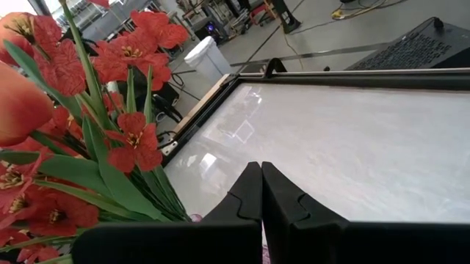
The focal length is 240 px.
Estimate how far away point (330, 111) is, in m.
0.438
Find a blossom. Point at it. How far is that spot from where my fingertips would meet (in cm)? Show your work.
Where the fingertips would meet: at (260, 174), depth ≈ 10.9 cm
Blossom: at (139, 151), depth ≈ 14.3 cm
Ahead = object depth − fingertip depth = 14.3 − 10.9 = 3.4 cm
Right of the fingertips ≈ -7.0 cm
Down from the fingertips ≈ -0.8 cm
Distance = √(ahead² + right² + down²) = √(3.4² + (-7.0)² + (-0.8)²) = 7.8 cm
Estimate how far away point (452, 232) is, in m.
0.034
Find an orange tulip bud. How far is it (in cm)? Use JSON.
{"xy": [26, 106], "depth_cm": 11.8}
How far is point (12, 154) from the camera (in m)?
0.116
